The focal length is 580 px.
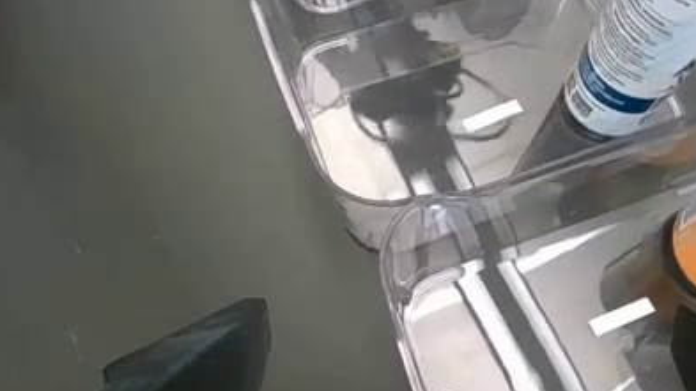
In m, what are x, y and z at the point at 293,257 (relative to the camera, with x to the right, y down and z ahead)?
(-0.030, 0.036, 0.336)

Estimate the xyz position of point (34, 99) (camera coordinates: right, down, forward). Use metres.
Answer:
(-0.192, -0.058, 0.383)

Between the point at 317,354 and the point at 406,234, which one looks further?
the point at 317,354

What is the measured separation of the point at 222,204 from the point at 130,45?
0.130 m

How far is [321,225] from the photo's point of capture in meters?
0.341

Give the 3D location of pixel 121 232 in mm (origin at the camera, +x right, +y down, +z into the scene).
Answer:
(-128, 22, 347)

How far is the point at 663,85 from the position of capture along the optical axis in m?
0.287

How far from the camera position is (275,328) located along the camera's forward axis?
1.054 feet

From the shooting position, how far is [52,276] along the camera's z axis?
339mm

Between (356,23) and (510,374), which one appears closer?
(510,374)

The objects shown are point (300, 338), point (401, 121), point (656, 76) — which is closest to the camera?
point (656, 76)

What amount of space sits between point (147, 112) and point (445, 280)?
0.211m

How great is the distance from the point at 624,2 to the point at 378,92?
157 millimetres

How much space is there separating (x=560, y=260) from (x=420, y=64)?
155 millimetres

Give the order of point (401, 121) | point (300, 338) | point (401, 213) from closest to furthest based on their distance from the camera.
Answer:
point (401, 213) < point (300, 338) < point (401, 121)

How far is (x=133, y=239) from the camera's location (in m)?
0.345

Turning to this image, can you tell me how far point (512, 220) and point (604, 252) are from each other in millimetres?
58

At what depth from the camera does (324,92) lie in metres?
0.373

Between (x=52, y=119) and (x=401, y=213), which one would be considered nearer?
(x=401, y=213)

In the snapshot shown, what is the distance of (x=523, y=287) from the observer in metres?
0.319

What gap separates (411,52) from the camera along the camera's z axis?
381mm

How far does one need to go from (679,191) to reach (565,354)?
0.419ft

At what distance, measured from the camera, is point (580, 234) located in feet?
1.075
